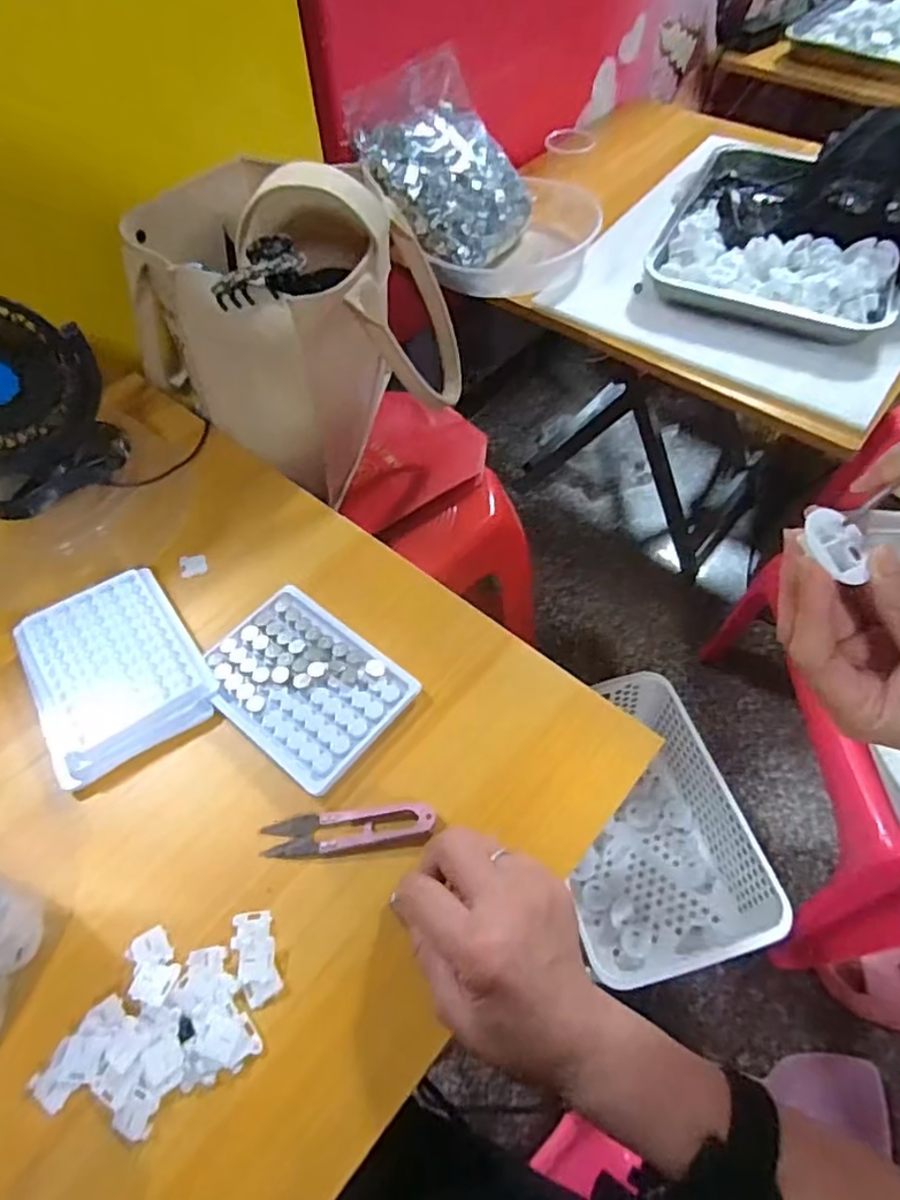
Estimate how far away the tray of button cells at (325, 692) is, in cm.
44.2
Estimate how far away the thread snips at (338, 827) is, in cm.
39.2
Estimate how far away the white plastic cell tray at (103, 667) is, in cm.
44.8
